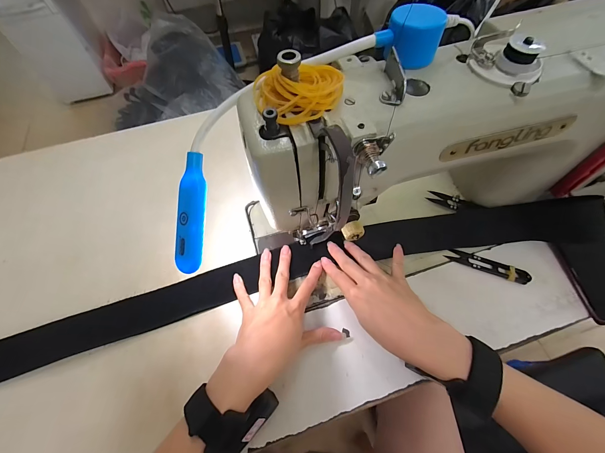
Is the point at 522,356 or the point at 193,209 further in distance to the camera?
the point at 522,356

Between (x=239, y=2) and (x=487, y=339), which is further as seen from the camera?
(x=239, y=2)

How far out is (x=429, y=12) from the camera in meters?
0.20

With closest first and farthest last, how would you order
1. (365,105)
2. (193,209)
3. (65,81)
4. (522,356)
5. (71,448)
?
(365,105), (193,209), (71,448), (522,356), (65,81)

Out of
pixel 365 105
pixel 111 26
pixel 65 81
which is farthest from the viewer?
pixel 111 26

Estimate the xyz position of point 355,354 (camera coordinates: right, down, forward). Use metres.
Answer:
(0.063, 0.151, 0.322)

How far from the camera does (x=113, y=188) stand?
45.4cm

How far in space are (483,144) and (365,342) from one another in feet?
0.79

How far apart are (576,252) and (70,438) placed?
24.58 inches

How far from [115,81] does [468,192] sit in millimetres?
2083

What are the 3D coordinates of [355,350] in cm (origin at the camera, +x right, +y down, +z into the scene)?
(6.3, 14.6, 32.4)

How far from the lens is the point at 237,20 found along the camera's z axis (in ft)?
5.40

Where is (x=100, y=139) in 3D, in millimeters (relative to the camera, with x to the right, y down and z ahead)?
(-357, -154, 486)

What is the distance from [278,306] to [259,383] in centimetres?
7.8

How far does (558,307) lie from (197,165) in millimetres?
448

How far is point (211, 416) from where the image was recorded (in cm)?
21.9

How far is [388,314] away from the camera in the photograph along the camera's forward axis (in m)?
0.27

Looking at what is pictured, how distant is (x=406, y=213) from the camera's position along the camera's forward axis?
1.315ft

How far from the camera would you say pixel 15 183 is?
45.2 cm

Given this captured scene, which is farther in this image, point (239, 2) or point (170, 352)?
point (239, 2)

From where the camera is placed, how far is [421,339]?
0.25m

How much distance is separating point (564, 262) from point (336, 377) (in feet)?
1.08

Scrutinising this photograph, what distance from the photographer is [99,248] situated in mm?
404
